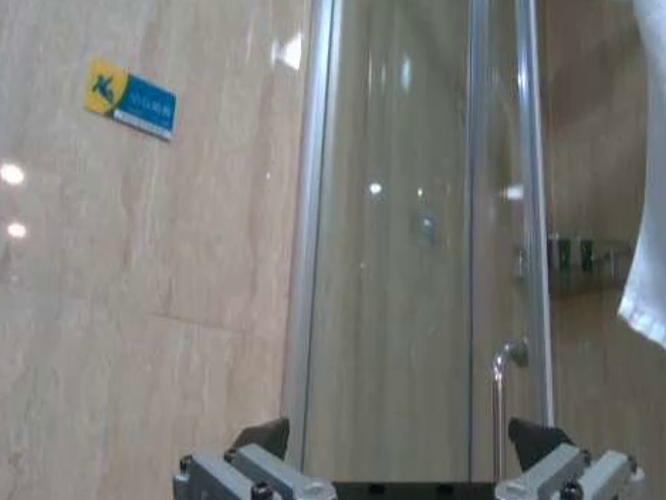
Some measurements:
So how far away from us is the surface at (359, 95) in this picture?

84.4 cm

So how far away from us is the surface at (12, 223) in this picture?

64.4 cm

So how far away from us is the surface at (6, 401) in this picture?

60.7 cm

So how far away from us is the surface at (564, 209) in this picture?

136.2 cm

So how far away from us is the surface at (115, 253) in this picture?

70.2 cm

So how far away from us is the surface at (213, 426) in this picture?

73.2 cm

